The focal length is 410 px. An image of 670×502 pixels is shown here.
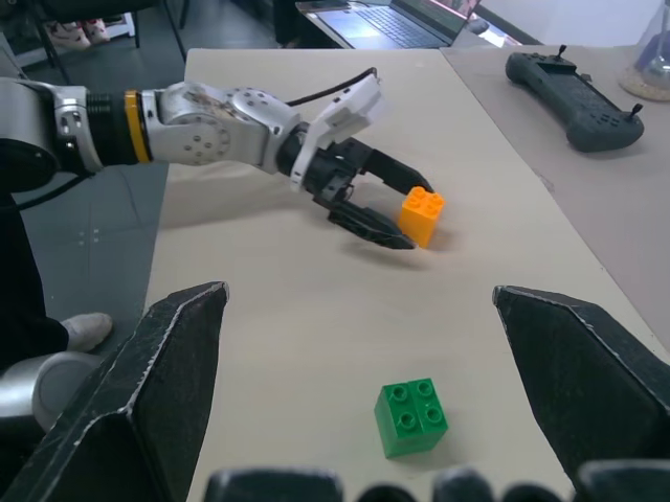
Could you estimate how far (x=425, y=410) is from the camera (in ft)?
0.757

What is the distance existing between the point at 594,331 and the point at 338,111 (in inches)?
10.64

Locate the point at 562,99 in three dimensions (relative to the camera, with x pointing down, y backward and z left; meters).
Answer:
(-0.190, -0.516, -0.287)

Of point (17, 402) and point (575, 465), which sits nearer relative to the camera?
point (575, 465)

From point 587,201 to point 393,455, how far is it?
1.104 feet

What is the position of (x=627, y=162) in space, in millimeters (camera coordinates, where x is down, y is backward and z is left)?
(-104, -479, -342)

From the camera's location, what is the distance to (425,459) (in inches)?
9.67

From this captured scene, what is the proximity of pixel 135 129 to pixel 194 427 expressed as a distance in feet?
1.003

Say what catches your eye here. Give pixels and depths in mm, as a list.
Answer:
- green cube [414, 417]: 229 mm
- orange-yellow cube [421, 214]: 347 mm

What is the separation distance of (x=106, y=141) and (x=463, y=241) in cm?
30.6

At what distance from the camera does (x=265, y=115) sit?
1.132ft

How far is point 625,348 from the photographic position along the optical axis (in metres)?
0.067

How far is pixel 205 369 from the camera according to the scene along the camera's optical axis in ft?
0.277

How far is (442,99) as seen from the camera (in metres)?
0.548

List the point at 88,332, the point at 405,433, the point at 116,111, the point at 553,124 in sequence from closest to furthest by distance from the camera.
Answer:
the point at 405,433 → the point at 116,111 → the point at 553,124 → the point at 88,332

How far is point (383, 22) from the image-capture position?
1097 mm

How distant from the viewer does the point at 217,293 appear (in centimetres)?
9.7

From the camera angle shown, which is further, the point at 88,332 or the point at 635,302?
the point at 88,332
